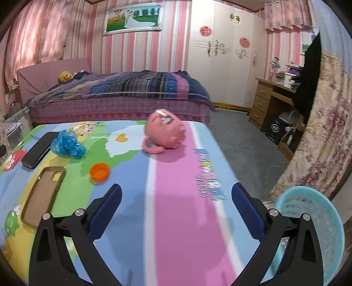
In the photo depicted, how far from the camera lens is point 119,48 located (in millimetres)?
2248

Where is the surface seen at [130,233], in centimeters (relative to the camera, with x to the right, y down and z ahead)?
(-6.0, 11.9, 14.4)

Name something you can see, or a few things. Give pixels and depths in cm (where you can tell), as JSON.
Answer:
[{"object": "pale blue plastic basket", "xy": [314, 222]}, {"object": "wooden desk", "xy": [270, 103], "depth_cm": 147.5}, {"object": "orange cap", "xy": [100, 171], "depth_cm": 22.6}, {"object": "tan phone case", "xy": [43, 194]}, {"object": "pink mug", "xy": [165, 132], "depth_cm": 27.7}, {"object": "white wardrobe", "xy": [222, 56], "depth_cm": 194.9}]

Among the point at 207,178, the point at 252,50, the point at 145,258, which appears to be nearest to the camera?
the point at 145,258

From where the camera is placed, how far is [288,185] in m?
0.540

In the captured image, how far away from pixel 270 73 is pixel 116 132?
101.20 inches

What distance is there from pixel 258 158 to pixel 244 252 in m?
1.250

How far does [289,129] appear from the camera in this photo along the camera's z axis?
48.18 inches

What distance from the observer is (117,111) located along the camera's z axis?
100.5 centimetres

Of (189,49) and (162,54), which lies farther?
(162,54)

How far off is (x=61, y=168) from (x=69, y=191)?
71 mm

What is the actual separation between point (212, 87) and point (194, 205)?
240.8cm

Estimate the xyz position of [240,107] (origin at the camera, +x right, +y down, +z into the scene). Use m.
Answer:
(1.270, -0.704, 2.431)

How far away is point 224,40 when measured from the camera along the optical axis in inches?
70.06

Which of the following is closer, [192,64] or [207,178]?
[207,178]

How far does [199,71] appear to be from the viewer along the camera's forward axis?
209.8 centimetres

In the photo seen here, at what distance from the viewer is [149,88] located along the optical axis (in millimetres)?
966

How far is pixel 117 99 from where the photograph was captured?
96.4 cm
